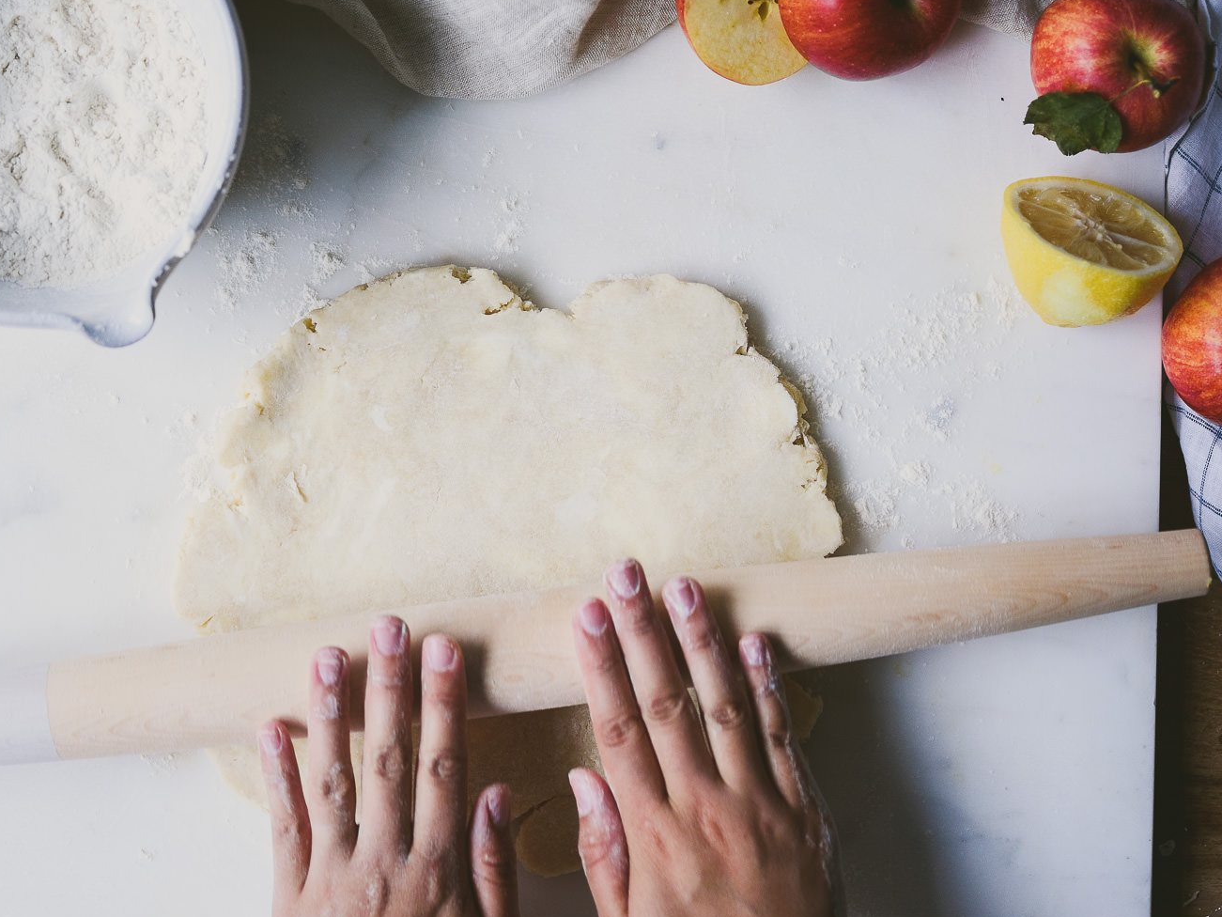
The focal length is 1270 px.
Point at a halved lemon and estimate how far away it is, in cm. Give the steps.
Pixel: (1085, 248)
Edge pixels: (1000, 223), (1173, 271)
Span in the image = √((1173 − 1000)² + (271 − 223)²) = 180 px
Real span ≈ 6.5 cm
Depth = focal length × real span / span in the image = 1270 × 6.5 / 180 = 45.9 cm
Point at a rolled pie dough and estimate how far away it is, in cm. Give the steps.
Pixel: (501, 477)
Edge pixels: (187, 531), (803, 423)
Span in the image = √((803 − 187)² + (531 − 423)²) = 625 px
Real span ≈ 22.9 cm
Depth = focal length × real span / span in the image = 1270 × 22.9 / 625 = 46.5 cm
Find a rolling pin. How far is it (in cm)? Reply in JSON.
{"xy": [486, 638], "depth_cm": 42.6}
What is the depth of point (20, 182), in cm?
42.9
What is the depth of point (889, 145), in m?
0.49
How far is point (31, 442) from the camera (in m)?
0.48
